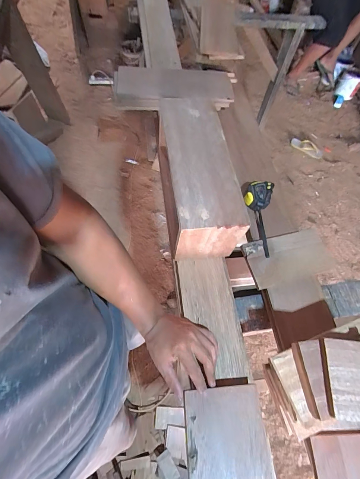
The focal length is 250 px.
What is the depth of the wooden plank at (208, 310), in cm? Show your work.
Endpoints: (196, 259), (224, 379)
Physical size ≈ 26.0 cm
Size in pixels = sqrt((224 - 196)^2 + (379 - 259)^2) = 123 px
Depth = focal length * physical size / size in pixels = 250 * 26.0 / 123 = 52.8 cm
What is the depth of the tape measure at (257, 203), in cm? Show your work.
Endpoints: (270, 181), (265, 256)
Physical size ≈ 18.9 cm
Size in pixels = sqrt((270 - 265)^2 + (256 - 181)^2) = 75 px
Depth = focal length * physical size / size in pixels = 250 * 18.9 / 75 = 63.0 cm
